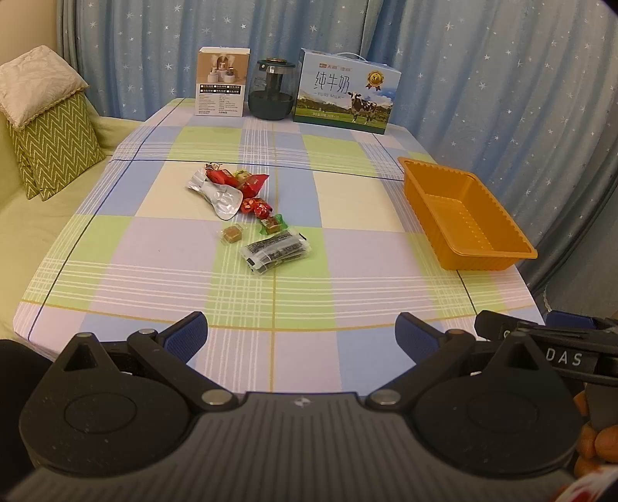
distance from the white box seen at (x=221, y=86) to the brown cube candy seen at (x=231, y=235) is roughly 0.50 m
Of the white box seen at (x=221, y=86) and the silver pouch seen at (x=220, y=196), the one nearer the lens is the silver pouch.
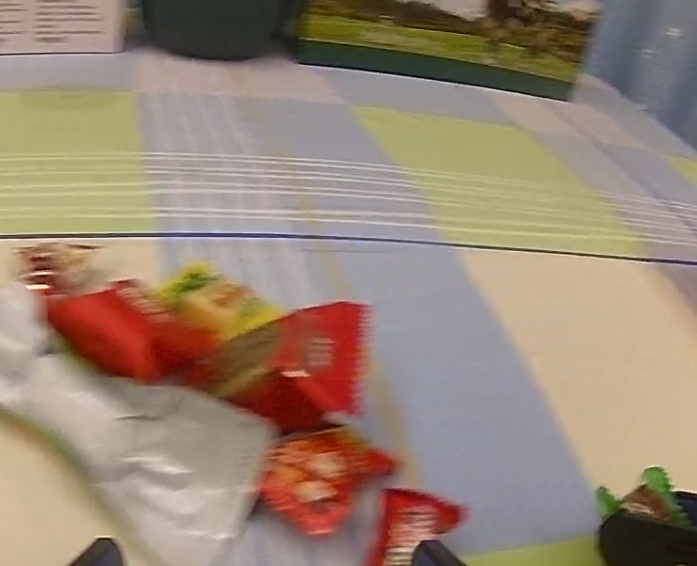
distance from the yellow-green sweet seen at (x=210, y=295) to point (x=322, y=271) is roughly 0.07 m
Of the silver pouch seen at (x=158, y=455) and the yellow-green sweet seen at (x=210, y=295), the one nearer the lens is the silver pouch.
